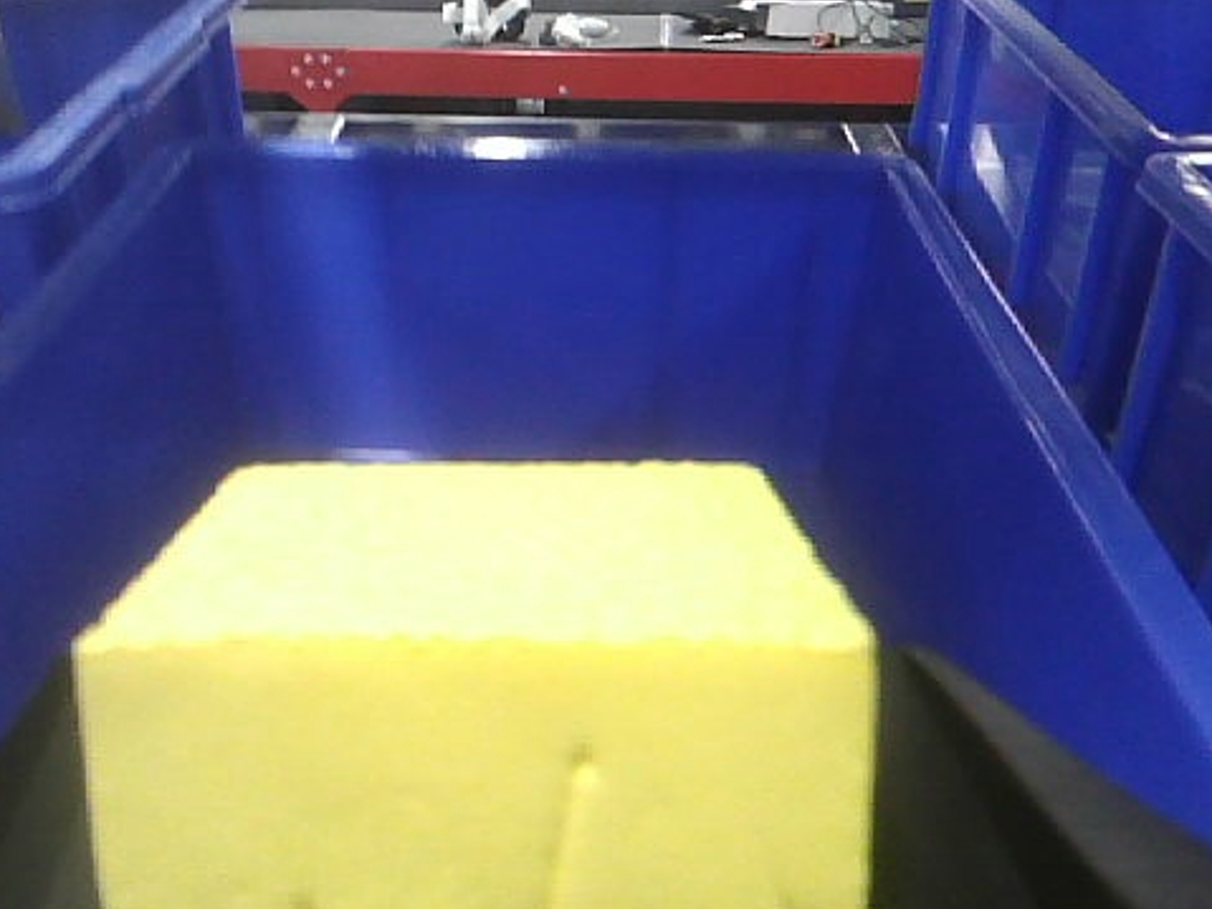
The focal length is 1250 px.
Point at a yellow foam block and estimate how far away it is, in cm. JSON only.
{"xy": [476, 753], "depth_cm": 8.2}
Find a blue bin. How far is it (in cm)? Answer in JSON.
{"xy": [785, 312], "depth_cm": 63.3}
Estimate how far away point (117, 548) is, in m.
0.501
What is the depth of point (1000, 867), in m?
0.086
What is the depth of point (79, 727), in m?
0.088
